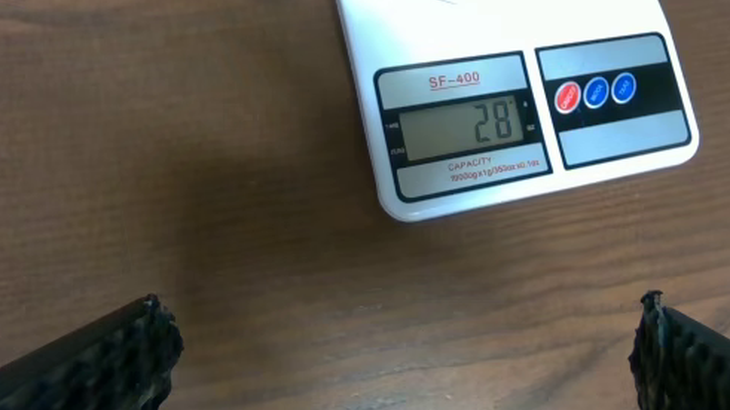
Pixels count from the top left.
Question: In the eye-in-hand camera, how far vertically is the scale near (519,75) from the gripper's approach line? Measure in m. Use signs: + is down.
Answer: -0.015

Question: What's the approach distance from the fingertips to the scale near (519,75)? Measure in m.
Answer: 0.135

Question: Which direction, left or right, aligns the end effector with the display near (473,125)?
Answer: right

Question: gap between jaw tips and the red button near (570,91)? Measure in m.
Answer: 0.153

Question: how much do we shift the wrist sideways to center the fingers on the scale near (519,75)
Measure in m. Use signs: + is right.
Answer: +0.048

